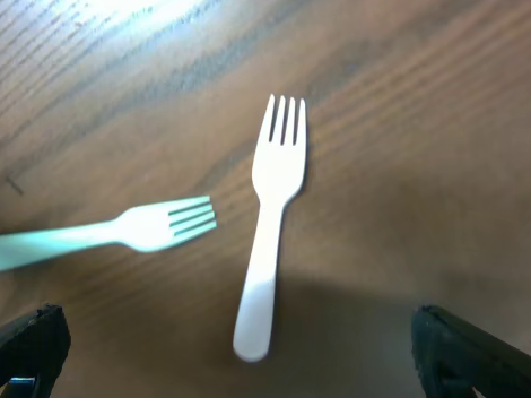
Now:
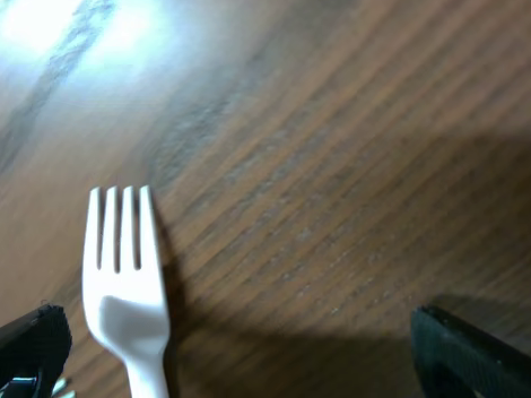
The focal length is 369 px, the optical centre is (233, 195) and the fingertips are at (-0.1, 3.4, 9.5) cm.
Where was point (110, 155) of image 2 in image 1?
[286, 79]
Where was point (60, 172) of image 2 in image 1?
[252, 82]
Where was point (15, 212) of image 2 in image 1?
[215, 101]
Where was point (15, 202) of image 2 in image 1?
[216, 96]
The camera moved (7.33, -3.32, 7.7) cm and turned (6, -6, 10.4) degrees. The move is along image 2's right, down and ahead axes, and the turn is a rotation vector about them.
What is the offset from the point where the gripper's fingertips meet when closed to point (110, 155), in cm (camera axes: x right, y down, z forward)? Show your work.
Same point in image 1: (286, 79)
Lens distortion: small
With the camera's turn undone = (286, 79) rotated by (-6, 6, -10.4) degrees = (306, 107)
Disparity in x = 306 - 110 = 196 px
Pixels from centre = 306 - 233 = 73 px
Depth = (focal length * move right - pixels from centre * move ahead) / disparity = (369 * 7.33 - 73 * 7.7) / 196 = (2704.77 - 562.1) / 196 = 2142.67 / 196 = 10.9 cm
Right of the camera = (x - centre x) * depth / focal length = (110 - 233) * 10.9 / 369 = -3.6 cm
Down from the camera = (y - centre y) * depth / focal length = (155 - 195) * 10.9 / 369 = -1.2 cm
From the fingertips = (right, down, depth) - fingertips = (-3.6, -1.2, 10.9) - (-0.1, 3.4, 9.5) = (-3.5, -4.6, 1.4) cm
Is that point where the fingertips would close? no
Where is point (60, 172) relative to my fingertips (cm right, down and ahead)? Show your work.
Same point in image 1: (252, 82)
Lens distortion: small
With the camera's turn undone = (252, 82) rotated by (-6, 6, -10.4) degrees = (273, 117)
Disparity in x = 273 - 60 = 213 px
Pixels from centre = 273 - 233 = 40 px
Depth = (focal length * move right - pixels from centre * move ahead) / disparity = (369 * 7.33 - 40 * 7.7) / 213 = (2704.77 - 308) / 213 = 2396.77 / 213 = 11.3 cm
Right of the camera = (x - centre x) * depth / focal length = (60 - 233) * 11.3 / 369 = -5.3 cm
Down from the camera = (y - centre y) * depth / focal length = (172 - 195) * 11.3 / 369 = -0.7 cm
From the fingertips = (right, down, depth) - fingertips = (-5.3, -0.7, 11.3) - (-0.1, 3.4, 9.5) = (-5.2, -4.1, 1.8) cm
Is that point where the fingertips would close? no
